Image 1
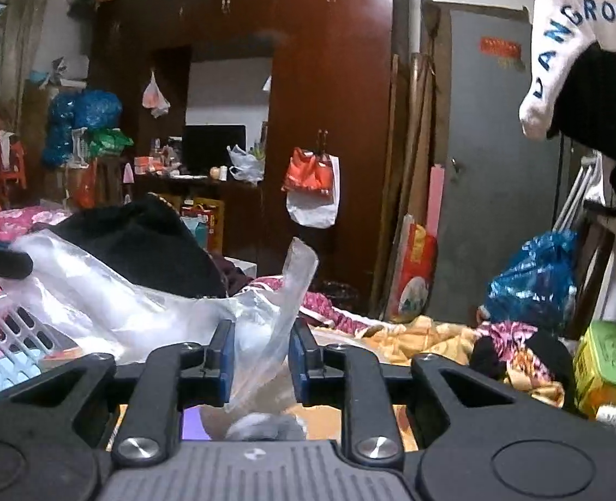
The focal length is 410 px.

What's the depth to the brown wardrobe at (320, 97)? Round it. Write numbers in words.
Two hundred thirty-four centimetres
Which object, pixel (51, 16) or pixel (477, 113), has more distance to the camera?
Pixel (51, 16)
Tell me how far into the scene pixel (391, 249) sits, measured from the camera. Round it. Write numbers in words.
Two hundred fifty-three centimetres
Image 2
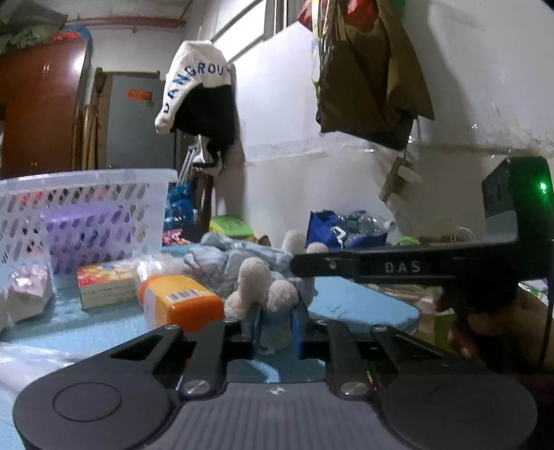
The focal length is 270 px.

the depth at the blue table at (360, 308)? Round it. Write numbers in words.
Twenty-five centimetres
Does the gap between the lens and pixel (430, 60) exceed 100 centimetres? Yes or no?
No
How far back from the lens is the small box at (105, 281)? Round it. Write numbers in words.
Twenty-one centimetres
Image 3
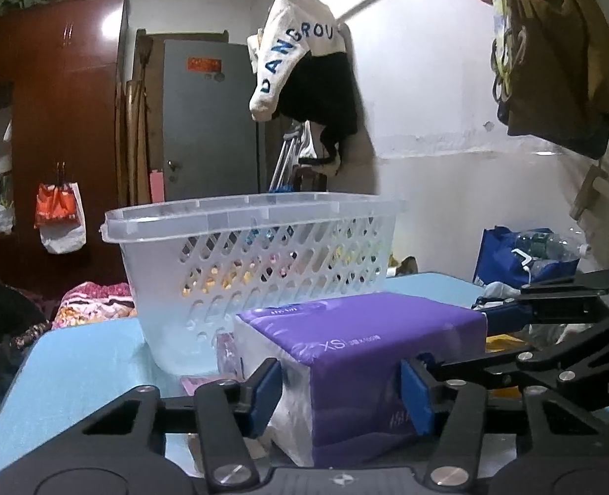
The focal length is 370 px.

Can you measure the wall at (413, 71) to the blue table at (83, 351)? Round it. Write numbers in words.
One hundred twenty-eight centimetres
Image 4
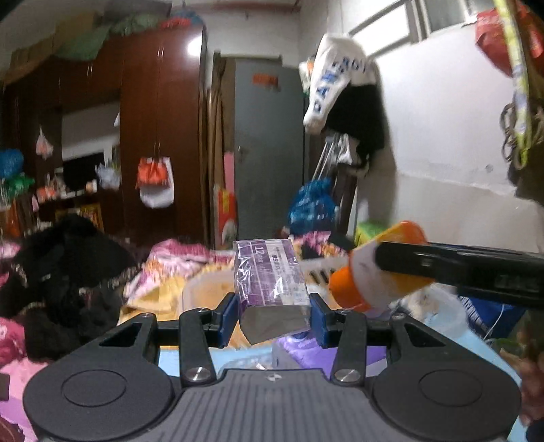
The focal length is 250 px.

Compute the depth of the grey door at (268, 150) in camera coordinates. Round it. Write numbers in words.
Two hundred fifty-four centimetres
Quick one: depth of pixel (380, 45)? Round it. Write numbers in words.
One hundred five centimetres
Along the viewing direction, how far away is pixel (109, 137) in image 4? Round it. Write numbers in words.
Two hundred twenty-eight centimetres
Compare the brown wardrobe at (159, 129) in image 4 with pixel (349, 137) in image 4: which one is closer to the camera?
Pixel (349, 137) in image 4
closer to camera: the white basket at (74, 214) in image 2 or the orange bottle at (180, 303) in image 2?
The orange bottle
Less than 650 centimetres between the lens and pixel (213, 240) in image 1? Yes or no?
Yes
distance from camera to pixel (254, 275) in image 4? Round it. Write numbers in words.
Fifteen centimetres
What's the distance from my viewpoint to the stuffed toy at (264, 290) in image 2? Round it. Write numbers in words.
Fourteen centimetres
